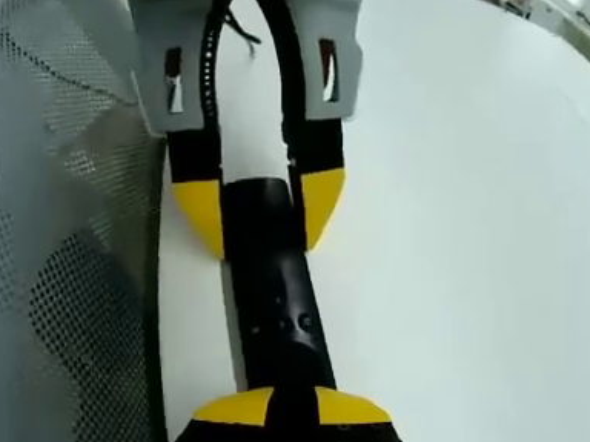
Report the depth value at the spot at pixel [208, 273].
Answer:
~0.167 meters
What's the as-the-crow-flies distance from the spot at pixel [208, 273] to the spot at pixel [323, 309]?
Answer:
~0.064 meters
Quick sanity check: the spot at pixel [278, 211] more than 0.39 meters out from the camera? Reply YES or NO.
Answer:
NO
Give me the direct distance from the spot at pixel [521, 217] to the spot at pixel [484, 85].
Answer:
~0.202 meters
